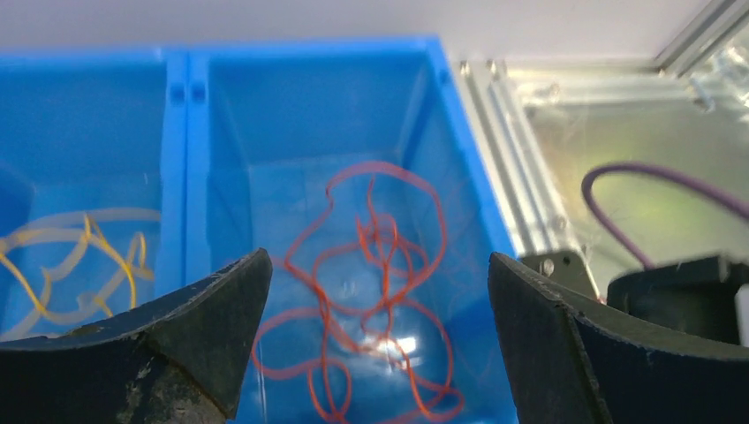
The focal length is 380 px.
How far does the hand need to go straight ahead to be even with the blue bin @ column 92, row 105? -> 4.4 inches
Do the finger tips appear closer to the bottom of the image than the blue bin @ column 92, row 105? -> Yes
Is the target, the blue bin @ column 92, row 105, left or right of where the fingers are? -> Left
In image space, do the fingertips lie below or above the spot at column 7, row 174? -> Below
